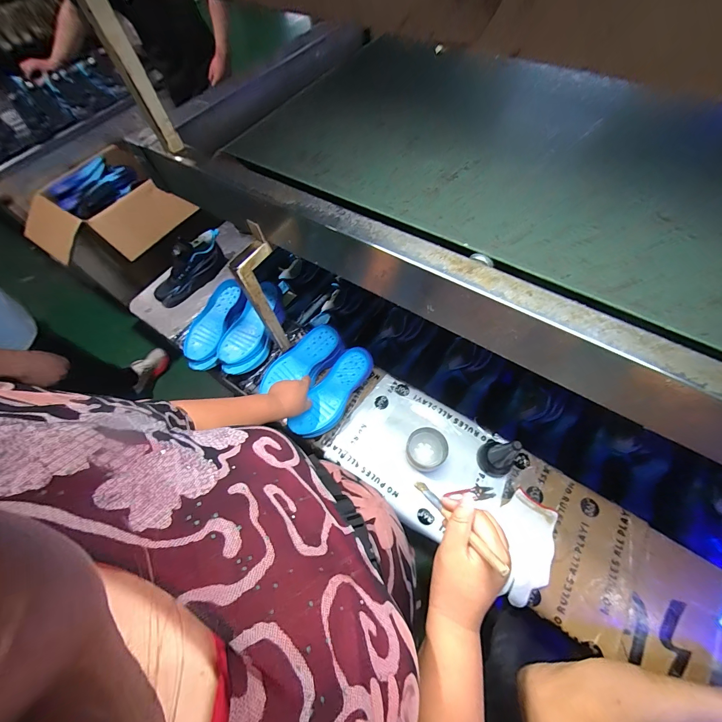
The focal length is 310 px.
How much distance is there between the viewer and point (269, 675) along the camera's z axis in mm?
173

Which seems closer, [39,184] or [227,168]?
[227,168]

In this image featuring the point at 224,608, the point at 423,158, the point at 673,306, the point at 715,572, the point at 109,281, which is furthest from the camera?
the point at 109,281

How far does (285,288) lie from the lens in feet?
3.25

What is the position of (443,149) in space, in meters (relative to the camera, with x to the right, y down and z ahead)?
(0.128, -0.329, 0.485)

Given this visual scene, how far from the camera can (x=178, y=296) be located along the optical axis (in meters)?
0.92

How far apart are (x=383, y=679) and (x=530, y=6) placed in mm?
357

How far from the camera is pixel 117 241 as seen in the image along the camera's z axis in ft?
3.60

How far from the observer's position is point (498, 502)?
0.62 meters

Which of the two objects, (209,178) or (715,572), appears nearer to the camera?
(209,178)

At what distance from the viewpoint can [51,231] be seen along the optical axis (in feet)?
3.85

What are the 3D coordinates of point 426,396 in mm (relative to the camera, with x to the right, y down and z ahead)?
(154, 85, 734)

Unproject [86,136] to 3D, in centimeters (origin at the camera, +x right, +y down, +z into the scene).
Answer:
(-107.2, -87.7, 122.0)

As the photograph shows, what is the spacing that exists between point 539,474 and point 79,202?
166.6 cm

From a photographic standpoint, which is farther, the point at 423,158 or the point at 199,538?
the point at 423,158

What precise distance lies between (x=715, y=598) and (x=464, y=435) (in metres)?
0.49

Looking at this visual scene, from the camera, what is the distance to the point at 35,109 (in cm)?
116.5

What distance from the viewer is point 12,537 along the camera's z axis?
68 millimetres

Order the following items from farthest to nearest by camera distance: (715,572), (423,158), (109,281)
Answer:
(109,281) → (715,572) → (423,158)

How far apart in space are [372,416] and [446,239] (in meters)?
0.45

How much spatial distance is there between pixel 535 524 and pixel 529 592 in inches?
4.49

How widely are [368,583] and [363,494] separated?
16.5 cm

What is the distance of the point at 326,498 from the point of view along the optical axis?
29.8 cm
